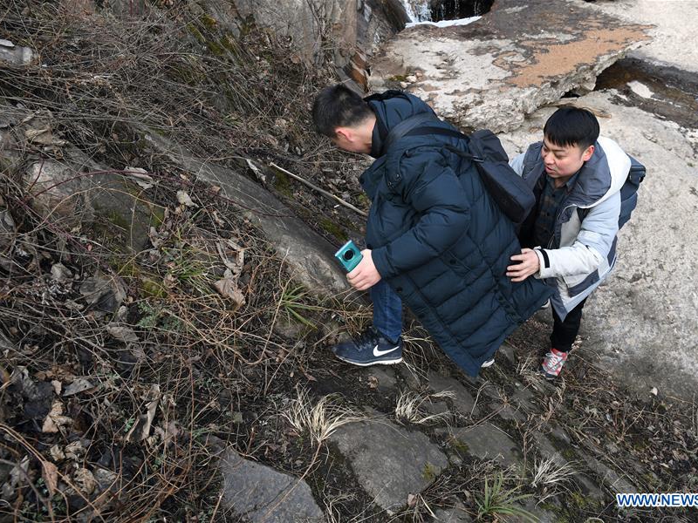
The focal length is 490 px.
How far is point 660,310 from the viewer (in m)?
3.84

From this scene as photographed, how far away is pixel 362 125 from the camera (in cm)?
221

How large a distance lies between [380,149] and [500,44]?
5.13 metres

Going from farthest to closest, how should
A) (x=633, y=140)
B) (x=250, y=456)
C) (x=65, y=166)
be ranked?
1. (x=633, y=140)
2. (x=65, y=166)
3. (x=250, y=456)

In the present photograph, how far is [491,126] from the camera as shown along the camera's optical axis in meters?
5.11

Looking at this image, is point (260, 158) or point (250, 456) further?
point (260, 158)

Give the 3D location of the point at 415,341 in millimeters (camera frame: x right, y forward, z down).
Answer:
(417, 3053, 498)

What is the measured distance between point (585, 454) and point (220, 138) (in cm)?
315

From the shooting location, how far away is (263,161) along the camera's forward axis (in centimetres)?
369

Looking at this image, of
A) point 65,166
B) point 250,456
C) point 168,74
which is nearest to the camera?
point 250,456

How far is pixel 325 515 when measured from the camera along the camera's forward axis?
201 centimetres

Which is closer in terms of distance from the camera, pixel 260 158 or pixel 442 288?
pixel 442 288

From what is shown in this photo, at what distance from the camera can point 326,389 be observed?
99.6 inches

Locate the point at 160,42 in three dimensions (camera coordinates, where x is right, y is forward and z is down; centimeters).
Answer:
(-137, 362, -160)

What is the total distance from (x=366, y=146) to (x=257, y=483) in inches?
60.7

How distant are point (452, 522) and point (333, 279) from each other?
1428 millimetres

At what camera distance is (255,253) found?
2848 millimetres

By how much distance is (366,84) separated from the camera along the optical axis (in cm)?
588

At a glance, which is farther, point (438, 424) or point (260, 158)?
point (260, 158)

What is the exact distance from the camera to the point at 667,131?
521 cm

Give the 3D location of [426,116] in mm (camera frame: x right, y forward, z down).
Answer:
(356, 2252, -669)

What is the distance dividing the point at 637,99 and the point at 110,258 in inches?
241

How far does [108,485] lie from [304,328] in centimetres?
119
